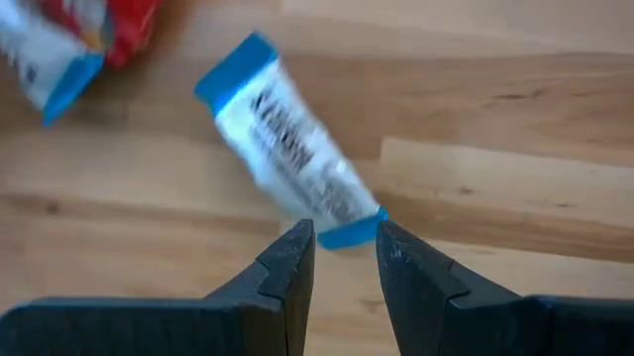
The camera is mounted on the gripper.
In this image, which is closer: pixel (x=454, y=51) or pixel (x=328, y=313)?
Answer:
Pixel (x=454, y=51) is closest.
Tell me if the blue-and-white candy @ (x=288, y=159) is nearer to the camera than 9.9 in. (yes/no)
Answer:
Yes.
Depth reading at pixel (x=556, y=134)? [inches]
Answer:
Estimated at 5.3 in.
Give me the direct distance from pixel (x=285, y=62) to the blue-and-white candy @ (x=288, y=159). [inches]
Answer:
Straight line: 1.6 in.
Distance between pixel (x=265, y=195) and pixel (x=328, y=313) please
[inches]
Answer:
Roughly 2.7 in in a straight line.
